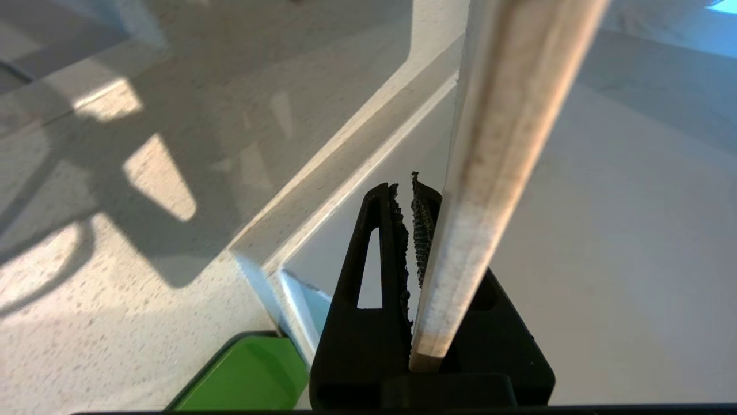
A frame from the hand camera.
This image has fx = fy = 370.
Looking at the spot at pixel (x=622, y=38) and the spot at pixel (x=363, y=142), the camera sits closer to the spot at pixel (x=363, y=142).
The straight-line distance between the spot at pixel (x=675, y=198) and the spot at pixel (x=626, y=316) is 17.0 cm.
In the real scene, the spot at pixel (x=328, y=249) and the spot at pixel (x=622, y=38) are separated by 59.1 cm, point to point.
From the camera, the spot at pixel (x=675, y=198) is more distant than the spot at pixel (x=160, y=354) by 7.4 cm.
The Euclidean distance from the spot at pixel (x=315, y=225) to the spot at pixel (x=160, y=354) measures 17.7 cm.
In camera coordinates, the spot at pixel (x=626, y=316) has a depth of 31.9 cm.
